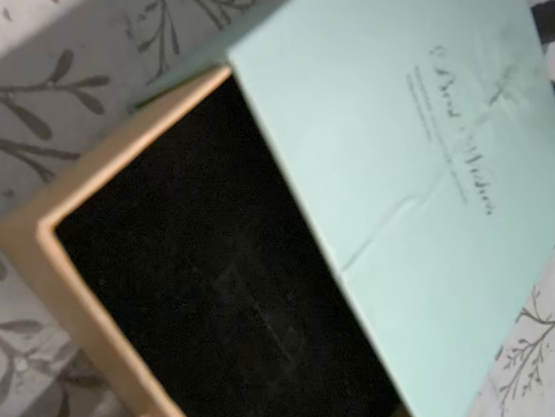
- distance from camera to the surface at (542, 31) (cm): 15.3
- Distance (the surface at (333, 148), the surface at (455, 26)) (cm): 4.5
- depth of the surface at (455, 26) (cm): 11.5
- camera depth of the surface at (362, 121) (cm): 9.4
